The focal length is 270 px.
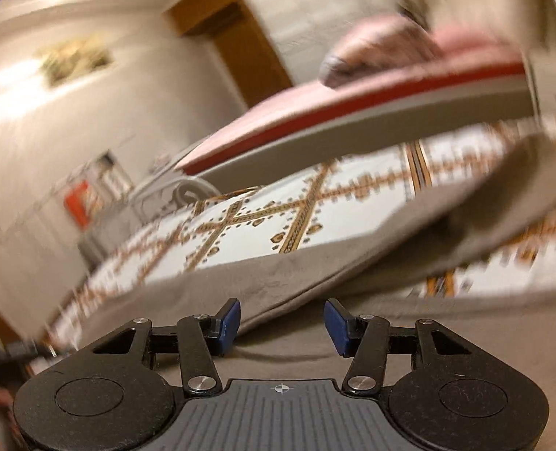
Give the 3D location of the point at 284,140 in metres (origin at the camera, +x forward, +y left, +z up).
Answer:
(1.140, -0.027, 0.368)

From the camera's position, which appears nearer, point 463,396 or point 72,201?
point 463,396

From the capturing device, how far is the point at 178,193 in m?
0.87

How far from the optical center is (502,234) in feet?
0.73

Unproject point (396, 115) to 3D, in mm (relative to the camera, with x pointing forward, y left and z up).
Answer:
(905, -448, 426)

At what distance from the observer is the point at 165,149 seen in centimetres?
290.7

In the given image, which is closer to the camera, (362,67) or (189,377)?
(189,377)

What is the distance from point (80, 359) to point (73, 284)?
2.40 metres

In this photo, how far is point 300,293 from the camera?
26.6 cm

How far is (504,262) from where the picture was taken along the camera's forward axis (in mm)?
199

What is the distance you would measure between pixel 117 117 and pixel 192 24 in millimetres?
2180

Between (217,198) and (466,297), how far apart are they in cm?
70.2

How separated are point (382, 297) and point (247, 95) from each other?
15.181 ft

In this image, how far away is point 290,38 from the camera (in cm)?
316.2

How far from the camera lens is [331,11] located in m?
2.74

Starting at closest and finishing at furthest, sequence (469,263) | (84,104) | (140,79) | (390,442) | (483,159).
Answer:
1. (390,442)
2. (469,263)
3. (483,159)
4. (84,104)
5. (140,79)

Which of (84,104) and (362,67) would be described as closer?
(362,67)

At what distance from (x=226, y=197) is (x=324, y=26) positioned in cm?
346.9

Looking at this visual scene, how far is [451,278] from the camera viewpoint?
224 millimetres

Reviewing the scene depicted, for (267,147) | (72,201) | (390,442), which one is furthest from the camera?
(72,201)

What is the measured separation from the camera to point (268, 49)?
3377 mm

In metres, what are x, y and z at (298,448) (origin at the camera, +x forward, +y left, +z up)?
(0.036, -0.003, -0.040)

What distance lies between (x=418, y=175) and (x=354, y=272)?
250 millimetres
